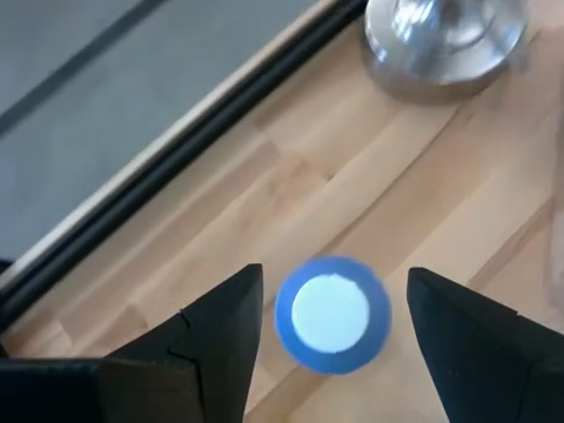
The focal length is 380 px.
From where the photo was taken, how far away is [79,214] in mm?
332

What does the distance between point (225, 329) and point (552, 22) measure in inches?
16.03

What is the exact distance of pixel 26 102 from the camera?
4.688ft

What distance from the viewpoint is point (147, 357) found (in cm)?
5.9

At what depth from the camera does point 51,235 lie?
1.117ft

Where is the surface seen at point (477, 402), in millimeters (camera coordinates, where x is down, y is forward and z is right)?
(37, 70, 38)

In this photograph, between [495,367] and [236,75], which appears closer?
[495,367]

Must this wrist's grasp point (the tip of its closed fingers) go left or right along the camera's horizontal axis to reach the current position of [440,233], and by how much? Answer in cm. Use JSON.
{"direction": "right", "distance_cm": 11.0}

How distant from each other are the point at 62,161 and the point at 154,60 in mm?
478

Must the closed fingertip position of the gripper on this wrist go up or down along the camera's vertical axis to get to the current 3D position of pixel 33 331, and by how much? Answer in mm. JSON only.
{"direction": "down", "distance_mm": 79}

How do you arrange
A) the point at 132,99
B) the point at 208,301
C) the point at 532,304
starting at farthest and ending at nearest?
the point at 132,99 > the point at 532,304 > the point at 208,301

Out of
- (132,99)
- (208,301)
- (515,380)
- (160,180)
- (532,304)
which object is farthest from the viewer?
(132,99)

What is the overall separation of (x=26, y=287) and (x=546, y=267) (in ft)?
1.361

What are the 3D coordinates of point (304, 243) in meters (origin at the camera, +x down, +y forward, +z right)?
(0.026, 0.309, 0.019)

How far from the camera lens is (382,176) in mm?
314

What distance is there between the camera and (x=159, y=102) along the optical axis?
134.5 centimetres

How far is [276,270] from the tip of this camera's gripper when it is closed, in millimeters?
201

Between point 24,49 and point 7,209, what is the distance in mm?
640

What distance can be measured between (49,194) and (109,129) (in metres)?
0.293

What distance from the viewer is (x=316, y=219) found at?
31.2 cm

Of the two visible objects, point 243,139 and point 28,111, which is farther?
point 28,111

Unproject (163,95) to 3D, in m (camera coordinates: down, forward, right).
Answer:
(-0.404, 1.350, -0.410)

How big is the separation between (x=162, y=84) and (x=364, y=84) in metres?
1.186

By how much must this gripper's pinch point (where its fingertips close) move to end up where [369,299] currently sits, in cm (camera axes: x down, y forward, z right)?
(1.4, 3.8, 1.8)

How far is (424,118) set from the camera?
12.66 inches

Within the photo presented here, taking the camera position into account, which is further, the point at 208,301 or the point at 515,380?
the point at 208,301

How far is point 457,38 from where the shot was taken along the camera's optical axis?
286 mm
